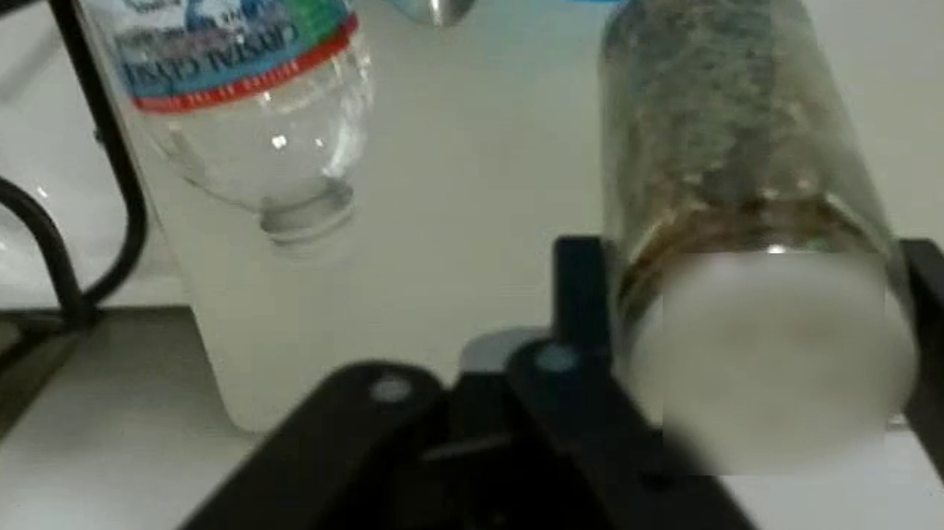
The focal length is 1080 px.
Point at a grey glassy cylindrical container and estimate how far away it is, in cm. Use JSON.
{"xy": [760, 280], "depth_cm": 13.1}
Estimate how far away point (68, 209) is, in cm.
39.5
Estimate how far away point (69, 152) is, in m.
0.39
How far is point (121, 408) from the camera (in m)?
0.43
